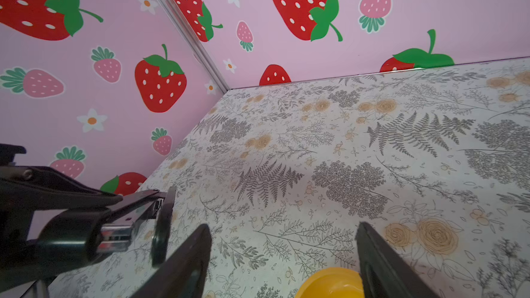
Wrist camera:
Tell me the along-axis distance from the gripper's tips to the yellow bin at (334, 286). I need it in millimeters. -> Close to 52 mm.
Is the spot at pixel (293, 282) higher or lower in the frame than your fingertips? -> In the frame, the spot at pixel (293, 282) appears lower than the fingertips.
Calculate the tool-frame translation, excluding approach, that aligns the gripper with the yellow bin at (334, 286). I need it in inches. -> Go 2.1 in right and 5.9 in down.
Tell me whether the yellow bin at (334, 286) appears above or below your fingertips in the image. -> In the image, the yellow bin at (334, 286) is below the fingertips.
